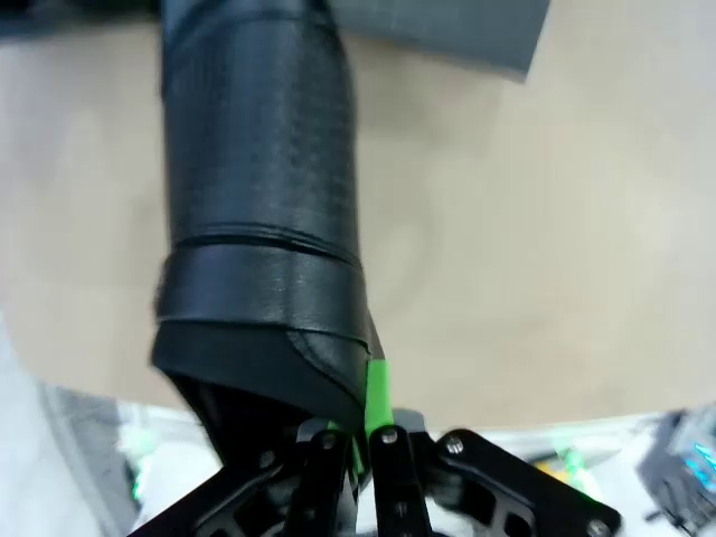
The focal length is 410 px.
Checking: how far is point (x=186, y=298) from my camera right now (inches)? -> About 3.8 inches.
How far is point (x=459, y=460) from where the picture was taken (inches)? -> About 3.7 inches.
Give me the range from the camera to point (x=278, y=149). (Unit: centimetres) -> About 10.4 centimetres.
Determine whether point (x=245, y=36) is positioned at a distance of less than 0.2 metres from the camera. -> Yep.
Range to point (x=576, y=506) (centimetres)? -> About 7.2 centimetres.
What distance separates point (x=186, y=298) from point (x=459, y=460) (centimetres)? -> About 8.0 centimetres.
